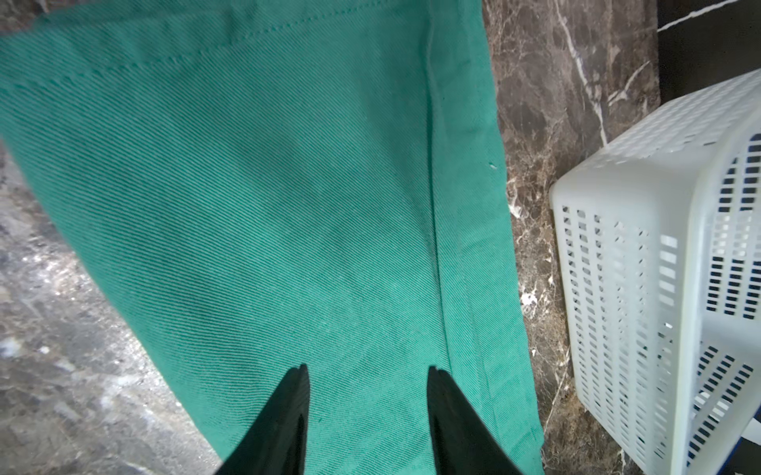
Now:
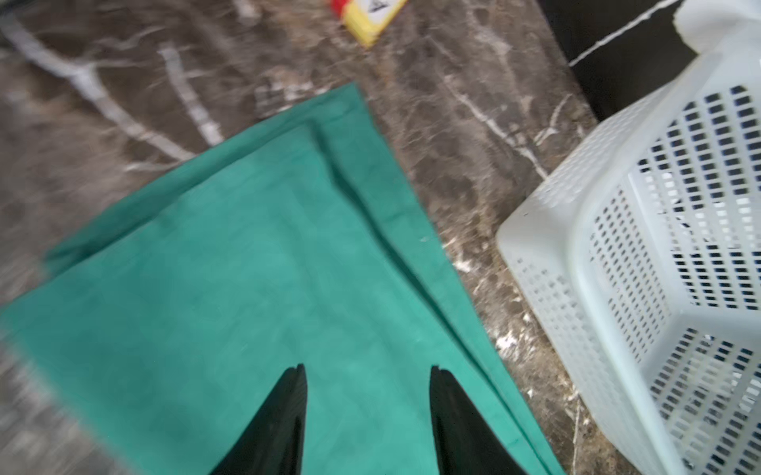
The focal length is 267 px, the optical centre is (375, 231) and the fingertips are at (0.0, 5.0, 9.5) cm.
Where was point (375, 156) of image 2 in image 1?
[474, 49]
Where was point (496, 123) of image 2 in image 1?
[583, 65]
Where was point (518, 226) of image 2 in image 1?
[588, 178]
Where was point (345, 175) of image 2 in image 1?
[433, 59]
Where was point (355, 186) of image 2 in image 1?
[440, 77]
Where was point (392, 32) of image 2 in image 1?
out of view
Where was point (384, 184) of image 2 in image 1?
[473, 88]
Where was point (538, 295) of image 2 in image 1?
[571, 258]
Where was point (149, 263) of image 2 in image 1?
[201, 73]
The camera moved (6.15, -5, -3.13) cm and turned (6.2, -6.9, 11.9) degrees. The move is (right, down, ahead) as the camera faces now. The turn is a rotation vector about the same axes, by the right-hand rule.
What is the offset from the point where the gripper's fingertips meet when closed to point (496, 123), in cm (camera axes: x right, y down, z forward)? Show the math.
Same point in image 1: (583, 65)
Lens distortion: small
With the camera's turn undone = (583, 65) rotated by (-6.2, 6.9, -11.9) degrees = (584, 47)
Parallax in x = 584 - 496 = 88 px
Pixels from centre = 584 - 375 = 209 px
Depth = (focal length × move right - pixels from centre × move ahead) / parallax = (267 × 6.15 - 209 × (-3.13)) / 88 = (1642.05 - (-654.17)) / 88 = 2296.22 / 88 = 26.1 cm
Right of the camera ≈ 11.9 cm
Down from the camera ≈ -9.9 cm
From the fingertips = (right, down, depth) - fingertips = (11.9, -9.9, 26.1) - (0.0, 5.0, 9.5) = (11.9, -14.9, 16.6) cm
If I closed now, would that point be between the fingertips? no
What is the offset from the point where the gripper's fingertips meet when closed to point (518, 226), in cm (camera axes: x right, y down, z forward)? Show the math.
Same point in image 1: (588, 178)
Lens distortion: small
With the camera's turn undone = (588, 178) rotated by (-6.2, 6.9, -11.9) degrees = (625, 154)
Parallax in x = 625 - 518 = 107 px
Pixels from centre = 625 - 375 = 250 px
Depth = (focal length × move right - pixels from centre × move ahead) / parallax = (267 × 6.15 - 250 × (-3.13)) / 107 = (1642.05 - (-782.5)) / 107 = 2424.55 / 107 = 22.7 cm
Right of the camera = (x - centre x) × depth / focal length = (518 - 375) × 22.7 / 267 = 12.2 cm
Down from the camera = (y - centre y) × depth / focal length = (226 - 231) × 22.7 / 267 = -0.4 cm
From the fingertips = (right, down, depth) - fingertips = (12.2, -0.4, 22.7) - (0.0, 5.0, 9.5) = (12.2, -5.4, 13.2) cm
If I closed now, would that point be between the fingertips? no
